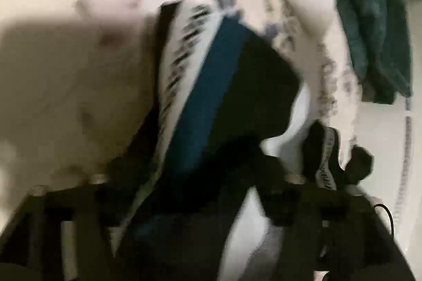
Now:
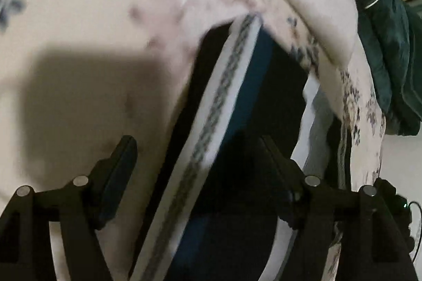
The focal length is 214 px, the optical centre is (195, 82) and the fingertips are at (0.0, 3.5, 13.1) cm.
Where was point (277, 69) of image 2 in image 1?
[249, 59]
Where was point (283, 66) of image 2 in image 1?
[255, 55]
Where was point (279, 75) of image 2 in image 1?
[251, 65]
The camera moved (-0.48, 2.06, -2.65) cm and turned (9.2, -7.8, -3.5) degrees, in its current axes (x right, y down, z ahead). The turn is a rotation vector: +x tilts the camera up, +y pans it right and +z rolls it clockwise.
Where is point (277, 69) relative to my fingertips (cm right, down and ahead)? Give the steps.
In image 1: (249, 59)
Lens distortion: small
With the camera's turn undone = (249, 59) rotated by (-9.2, 7.8, 3.5) degrees = (281, 98)
Parallax in y = 98 - 69 = 29 px
Pixels from centre = 98 - 82 = 16 px
Depth = (focal length × move down - pixels from centre × move ahead) / parallax = (214 × 2.06 - 16 × (-2.65)) / 29 = (440.84 - (-42.4)) / 29 = 483.24 / 29 = 16.7 cm
Right of the camera ≈ 6.8 cm
Down from the camera ≈ -1.1 cm
Offset = (right, down, depth) - fingertips = (6.8, -1.1, 16.7) - (0.0, 3.5, 13.1) = (6.8, -4.6, 3.6) cm
Would the fingertips close on that exact spot? no
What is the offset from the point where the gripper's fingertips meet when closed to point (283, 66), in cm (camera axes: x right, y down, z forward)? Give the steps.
In image 1: (255, 55)
Lens distortion: small
With the camera's turn undone = (255, 55) rotated by (-9.2, 7.8, 3.5) degrees = (288, 94)
Parallax in y = 94 - 66 = 28 px
Pixels from centre = 94 - 82 = 12 px
Depth = (focal length × move down - pixels from centre × move ahead) / parallax = (214 × 2.06 - 12 × (-2.65)) / 28 = (440.84 - (-31.8)) / 28 = 472.64 / 28 = 16.9 cm
Right of the camera ≈ 7.4 cm
Down from the camera ≈ -1.3 cm
Offset = (right, down, depth) - fingertips = (7.4, -1.3, 16.9) - (0.0, 3.5, 13.1) = (7.4, -4.8, 3.8) cm
Would the fingertips close on that exact spot? no
